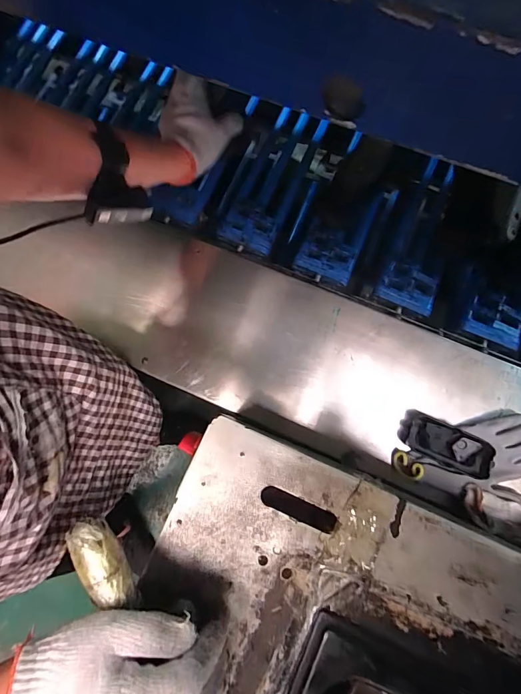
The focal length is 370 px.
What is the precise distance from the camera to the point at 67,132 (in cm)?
34.6

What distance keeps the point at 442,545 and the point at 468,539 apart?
0.026 m

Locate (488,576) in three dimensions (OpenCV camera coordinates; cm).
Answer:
(21.8, 21.9, 35.7)

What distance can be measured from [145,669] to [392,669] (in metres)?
0.222

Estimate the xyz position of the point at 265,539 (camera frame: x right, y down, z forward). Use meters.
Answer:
(0.005, 0.188, 0.366)

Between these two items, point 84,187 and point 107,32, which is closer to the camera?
point 107,32

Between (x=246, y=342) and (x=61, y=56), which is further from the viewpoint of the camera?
(x=61, y=56)

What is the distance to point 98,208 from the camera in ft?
1.271

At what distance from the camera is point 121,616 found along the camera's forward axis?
0.279 metres

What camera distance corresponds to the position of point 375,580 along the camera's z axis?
0.357 meters

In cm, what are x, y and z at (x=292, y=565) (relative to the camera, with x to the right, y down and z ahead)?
(3.1, 21.1, 36.1)

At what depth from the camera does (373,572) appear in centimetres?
35.8

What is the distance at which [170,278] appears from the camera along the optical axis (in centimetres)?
58.7

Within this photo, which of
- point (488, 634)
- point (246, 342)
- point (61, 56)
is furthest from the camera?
point (61, 56)

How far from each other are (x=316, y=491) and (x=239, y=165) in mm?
763

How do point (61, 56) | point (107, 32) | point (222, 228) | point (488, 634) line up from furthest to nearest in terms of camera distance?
point (61, 56), point (222, 228), point (488, 634), point (107, 32)

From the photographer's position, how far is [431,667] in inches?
13.36

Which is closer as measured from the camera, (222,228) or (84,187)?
(84,187)

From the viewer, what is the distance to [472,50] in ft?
0.587

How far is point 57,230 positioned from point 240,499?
488 mm

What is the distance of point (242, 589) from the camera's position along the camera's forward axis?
0.358 meters

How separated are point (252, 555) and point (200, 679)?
0.357 ft

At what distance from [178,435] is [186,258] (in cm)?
69.0
